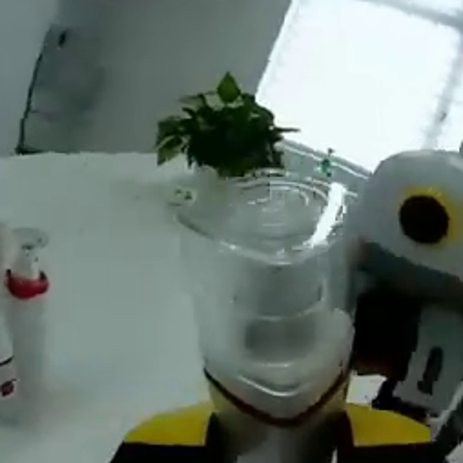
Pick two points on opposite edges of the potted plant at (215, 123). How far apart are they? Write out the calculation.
Real size ≈ 29.9 cm
Edge pixels: (179, 115), (281, 138)
Size in the image = √((281 − 179)² + (138 − 115)²) = 105 px
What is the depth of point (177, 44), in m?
2.616
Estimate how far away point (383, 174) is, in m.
0.164
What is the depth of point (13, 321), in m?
0.272
